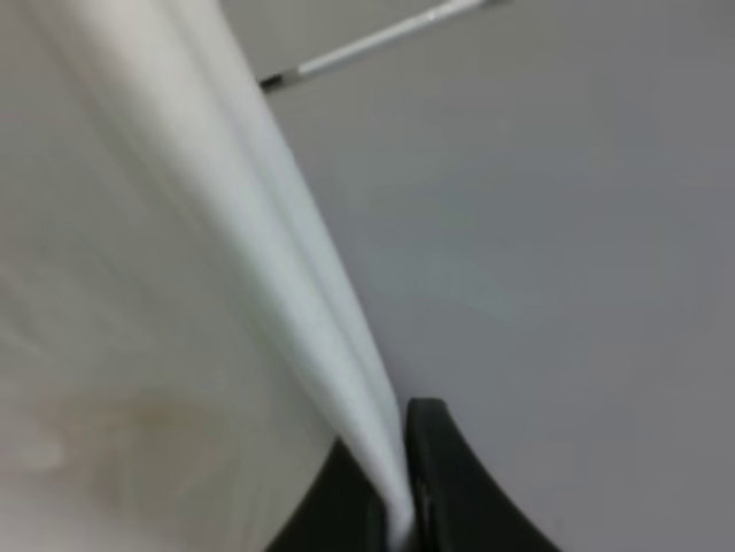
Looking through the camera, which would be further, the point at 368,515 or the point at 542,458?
the point at 542,458

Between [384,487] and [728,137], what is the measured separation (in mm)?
276

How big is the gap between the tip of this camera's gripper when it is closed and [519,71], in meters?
0.265

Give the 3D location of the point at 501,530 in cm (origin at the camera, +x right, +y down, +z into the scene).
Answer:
(1.6, 2.9, 8.0)

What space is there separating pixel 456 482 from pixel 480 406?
31.8 centimetres

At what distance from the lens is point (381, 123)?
38.4cm

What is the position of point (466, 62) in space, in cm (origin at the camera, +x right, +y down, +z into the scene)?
(5.1, -10.9, 35.0)

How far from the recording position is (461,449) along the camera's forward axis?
10.0 centimetres

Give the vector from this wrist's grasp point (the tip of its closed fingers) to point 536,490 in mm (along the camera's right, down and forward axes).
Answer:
(94, 90, 282)

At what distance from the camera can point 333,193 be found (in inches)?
15.90

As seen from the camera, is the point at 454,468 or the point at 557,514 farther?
the point at 557,514

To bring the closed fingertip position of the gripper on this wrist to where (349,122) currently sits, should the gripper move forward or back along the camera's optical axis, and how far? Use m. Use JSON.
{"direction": "forward", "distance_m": 0.273}

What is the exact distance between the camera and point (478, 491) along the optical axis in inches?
3.47

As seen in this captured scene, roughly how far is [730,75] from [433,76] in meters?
0.138

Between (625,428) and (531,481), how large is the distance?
0.065 metres

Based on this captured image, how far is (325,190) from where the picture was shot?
406 millimetres

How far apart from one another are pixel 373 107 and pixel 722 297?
20.2 cm

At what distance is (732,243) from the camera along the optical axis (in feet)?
1.059

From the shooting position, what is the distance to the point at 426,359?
406mm

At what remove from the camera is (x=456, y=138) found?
0.367m

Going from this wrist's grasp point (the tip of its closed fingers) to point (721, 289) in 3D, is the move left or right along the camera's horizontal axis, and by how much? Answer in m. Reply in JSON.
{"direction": "right", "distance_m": 0.164}

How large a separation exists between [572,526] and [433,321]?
5.58 inches

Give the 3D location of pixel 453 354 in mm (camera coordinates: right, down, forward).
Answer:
(51, 43, 397)

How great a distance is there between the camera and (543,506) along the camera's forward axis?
403mm

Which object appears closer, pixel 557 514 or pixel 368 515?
pixel 368 515
